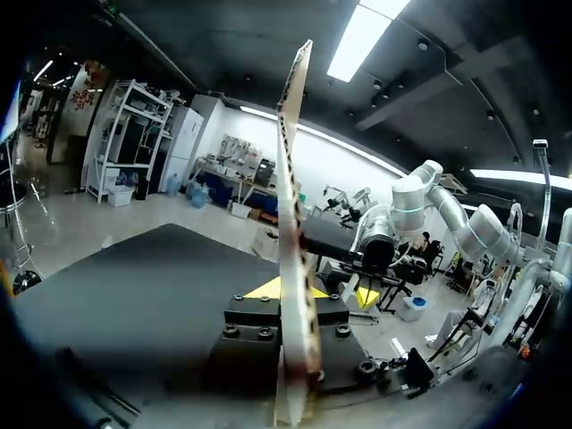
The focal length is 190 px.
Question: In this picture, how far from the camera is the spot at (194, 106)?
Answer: 405 cm

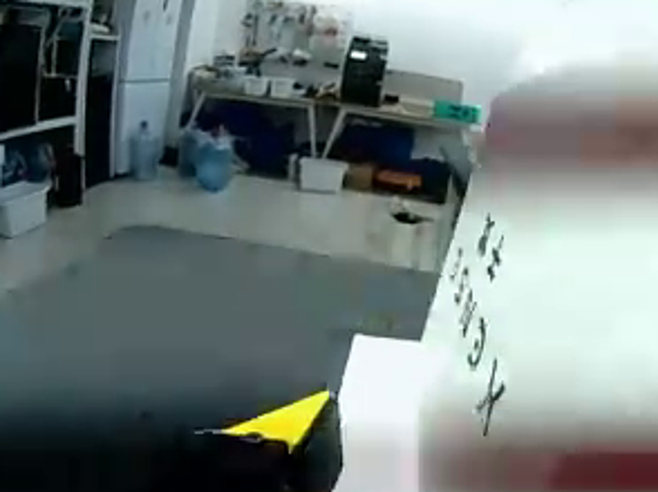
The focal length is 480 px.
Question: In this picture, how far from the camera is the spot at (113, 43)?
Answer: 339 cm

